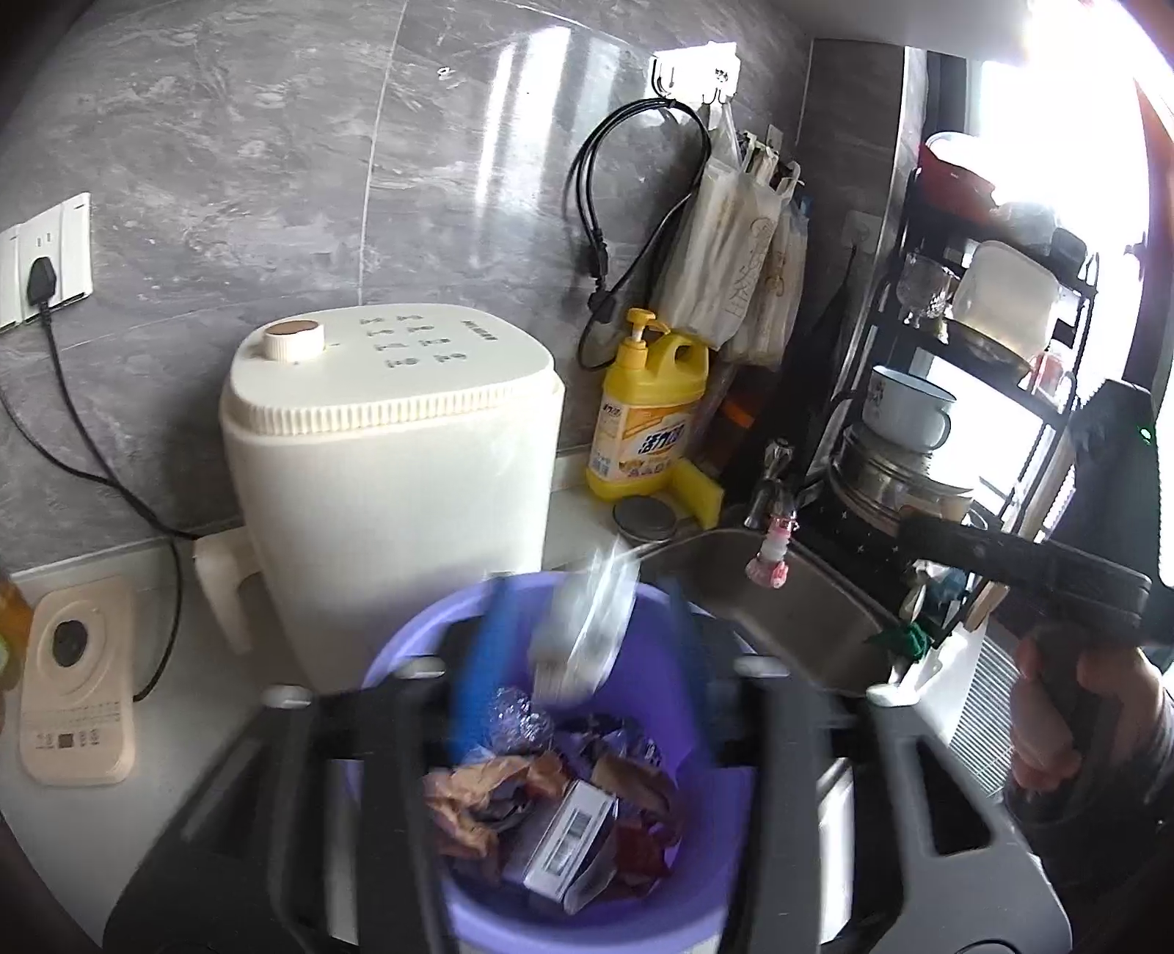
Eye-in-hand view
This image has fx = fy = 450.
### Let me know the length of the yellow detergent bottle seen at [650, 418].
It comes to about 22.1 cm.

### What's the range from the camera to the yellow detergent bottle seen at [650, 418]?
Looks like 51.8 cm.

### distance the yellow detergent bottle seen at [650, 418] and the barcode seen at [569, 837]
Around 43.6 cm.

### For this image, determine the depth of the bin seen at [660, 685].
About 24.1 cm.

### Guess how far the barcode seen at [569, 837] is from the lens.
Maybe 15.7 cm.

